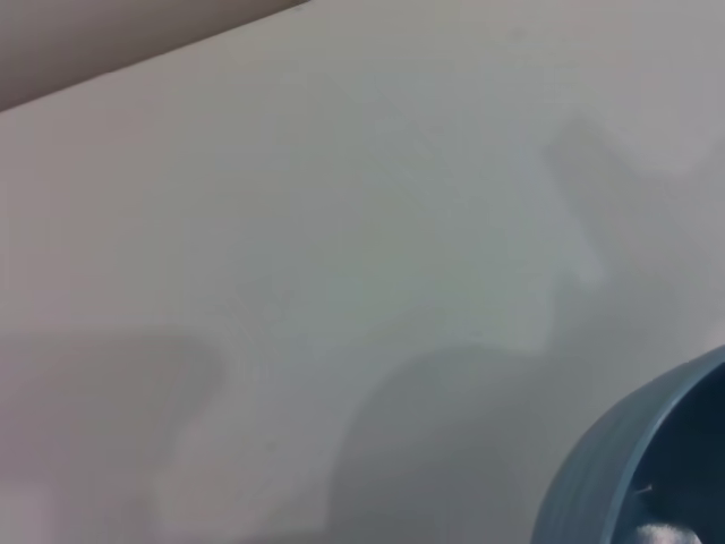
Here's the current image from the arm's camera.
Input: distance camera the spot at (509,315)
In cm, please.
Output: 31.5 cm
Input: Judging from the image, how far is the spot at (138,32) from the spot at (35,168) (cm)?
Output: 10.0 cm
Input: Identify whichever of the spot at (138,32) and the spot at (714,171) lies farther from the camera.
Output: the spot at (714,171)
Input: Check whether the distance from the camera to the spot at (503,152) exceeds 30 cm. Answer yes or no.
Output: yes
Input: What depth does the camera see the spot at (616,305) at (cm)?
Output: 33.6 cm
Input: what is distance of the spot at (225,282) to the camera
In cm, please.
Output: 28.4 cm
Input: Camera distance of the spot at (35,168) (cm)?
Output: 28.7 cm
